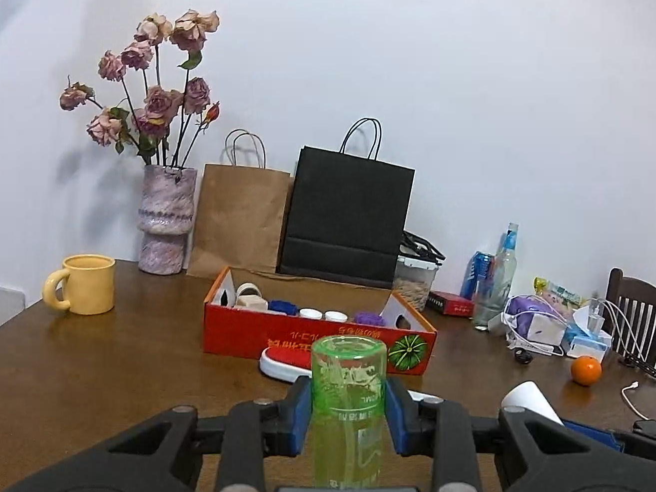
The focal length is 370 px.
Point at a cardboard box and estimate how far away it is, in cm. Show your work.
Pixel: (236, 333)
Edges: (204, 307), (435, 339)
Size in the image = √((435 - 204)² + (339 - 307)²) = 233 px
Actual size ≈ 32.8 cm
Depth = focal length · actual size / size in the image = 370 · 32.8 / 233 = 52.1 cm
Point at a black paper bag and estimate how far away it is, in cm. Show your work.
Pixel: (347, 211)
Edges: (293, 189), (407, 210)
Size in the image = √((407 - 293)² + (210 - 189)²) = 116 px
Actual size ≈ 25.5 cm
Depth = focal length · actual size / size in the image = 370 · 25.5 / 116 = 81.3 cm
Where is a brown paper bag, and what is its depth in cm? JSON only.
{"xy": [242, 202], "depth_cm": 80.1}
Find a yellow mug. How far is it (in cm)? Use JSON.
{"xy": [86, 276], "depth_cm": 46.9}
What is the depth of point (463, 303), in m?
0.917
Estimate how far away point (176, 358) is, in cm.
44.8
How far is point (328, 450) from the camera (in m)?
0.136
